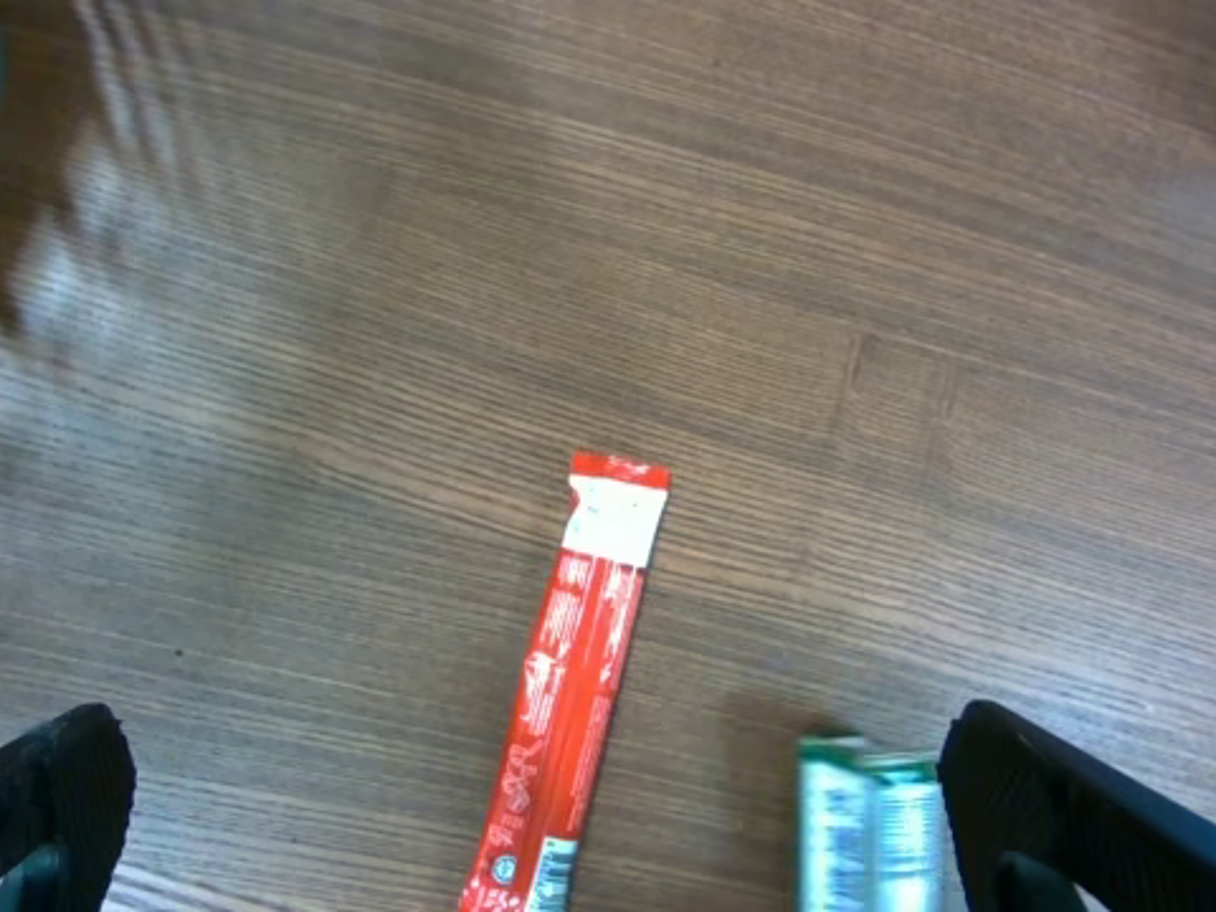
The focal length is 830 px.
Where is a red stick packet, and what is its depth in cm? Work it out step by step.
Location: (621, 490)
Endpoints: (523, 679), (611, 702)
Size in pixels = sqrt((611 - 523)^2 + (702 - 679)^2) = 91 px
Physical size ≈ 2.8 cm
Distance = focal length * physical size / size in pixels = 830 * 2.8 / 91 = 25.5 cm
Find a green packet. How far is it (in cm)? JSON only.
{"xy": [870, 794], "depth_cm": 23.1}
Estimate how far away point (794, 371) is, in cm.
27.4
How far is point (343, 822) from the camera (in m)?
0.24
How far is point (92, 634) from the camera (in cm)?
23.9
